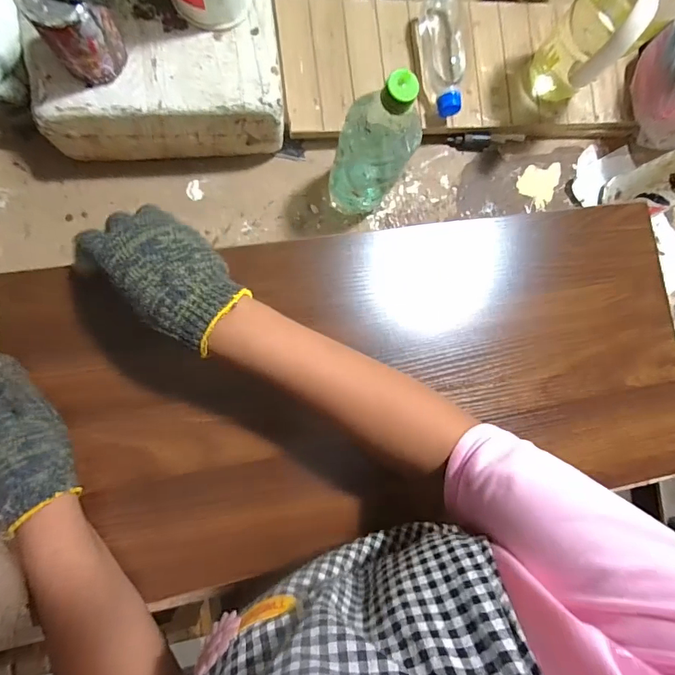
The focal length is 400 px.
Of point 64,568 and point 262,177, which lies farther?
point 262,177

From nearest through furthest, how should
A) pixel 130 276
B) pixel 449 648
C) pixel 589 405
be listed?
pixel 449 648
pixel 130 276
pixel 589 405

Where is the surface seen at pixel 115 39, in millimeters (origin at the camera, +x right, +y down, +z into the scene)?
(-217, -290, 404)

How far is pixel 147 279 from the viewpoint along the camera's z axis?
0.294 meters

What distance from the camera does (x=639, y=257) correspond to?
18.94 inches

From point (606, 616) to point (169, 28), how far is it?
24.02 inches

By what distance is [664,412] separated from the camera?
44.9cm

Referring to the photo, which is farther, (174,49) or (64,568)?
(174,49)

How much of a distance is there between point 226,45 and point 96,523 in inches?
19.86

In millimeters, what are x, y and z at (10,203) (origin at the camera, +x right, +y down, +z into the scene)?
(-393, -159, 489)

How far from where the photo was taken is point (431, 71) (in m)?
0.549

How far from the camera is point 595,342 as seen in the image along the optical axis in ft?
1.506

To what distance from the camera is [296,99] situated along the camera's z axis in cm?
52.5

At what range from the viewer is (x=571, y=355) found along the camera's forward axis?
17.71 inches

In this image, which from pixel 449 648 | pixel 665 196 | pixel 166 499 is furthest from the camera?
pixel 665 196

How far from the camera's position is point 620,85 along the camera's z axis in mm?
613

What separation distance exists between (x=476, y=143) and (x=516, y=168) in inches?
2.98

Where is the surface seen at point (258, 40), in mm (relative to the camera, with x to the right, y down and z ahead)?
(-87, -326, 454)

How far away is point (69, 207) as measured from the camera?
503 mm

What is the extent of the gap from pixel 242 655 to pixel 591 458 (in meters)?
0.385

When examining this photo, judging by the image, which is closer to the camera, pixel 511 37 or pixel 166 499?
pixel 166 499

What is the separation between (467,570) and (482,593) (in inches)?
0.72

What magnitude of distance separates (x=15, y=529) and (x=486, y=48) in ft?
2.520
